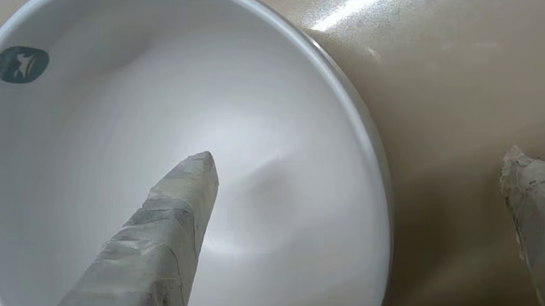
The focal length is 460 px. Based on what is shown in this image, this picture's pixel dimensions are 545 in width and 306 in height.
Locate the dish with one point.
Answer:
(118, 113)

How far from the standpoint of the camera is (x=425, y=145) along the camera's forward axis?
141 millimetres

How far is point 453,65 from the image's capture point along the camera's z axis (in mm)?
134

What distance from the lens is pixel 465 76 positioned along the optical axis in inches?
5.26

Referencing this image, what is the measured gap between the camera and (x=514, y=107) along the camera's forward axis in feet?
0.427

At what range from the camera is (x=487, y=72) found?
13.1 centimetres
